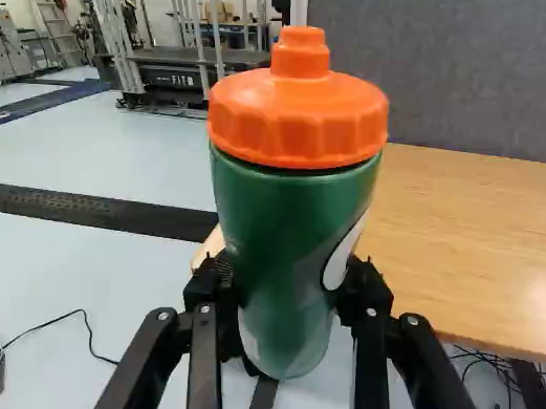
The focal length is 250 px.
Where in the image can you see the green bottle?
(289, 218)

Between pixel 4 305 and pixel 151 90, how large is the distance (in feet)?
8.287

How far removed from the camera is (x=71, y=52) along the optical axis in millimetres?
6232

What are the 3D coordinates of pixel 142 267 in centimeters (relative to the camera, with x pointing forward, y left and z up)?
(122.6, 62.0, -30.3)

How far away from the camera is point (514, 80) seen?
57.1 cm

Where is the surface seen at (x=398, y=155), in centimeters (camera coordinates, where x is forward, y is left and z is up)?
(63.6, -32.9, 12.7)

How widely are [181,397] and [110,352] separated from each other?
32.7cm

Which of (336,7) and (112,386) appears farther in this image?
(336,7)

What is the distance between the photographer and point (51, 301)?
1095 mm

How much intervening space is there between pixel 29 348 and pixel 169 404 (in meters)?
0.600

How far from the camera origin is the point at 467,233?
0.403 meters

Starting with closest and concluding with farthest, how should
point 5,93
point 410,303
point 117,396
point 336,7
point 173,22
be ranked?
point 117,396 → point 410,303 → point 336,7 → point 5,93 → point 173,22

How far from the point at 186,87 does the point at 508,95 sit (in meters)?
2.811

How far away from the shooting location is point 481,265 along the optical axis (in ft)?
1.141

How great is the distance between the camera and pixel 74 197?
5.752ft

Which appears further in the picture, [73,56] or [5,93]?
[73,56]

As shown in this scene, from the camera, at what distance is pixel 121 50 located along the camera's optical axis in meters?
2.555

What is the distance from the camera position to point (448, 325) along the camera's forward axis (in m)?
0.281
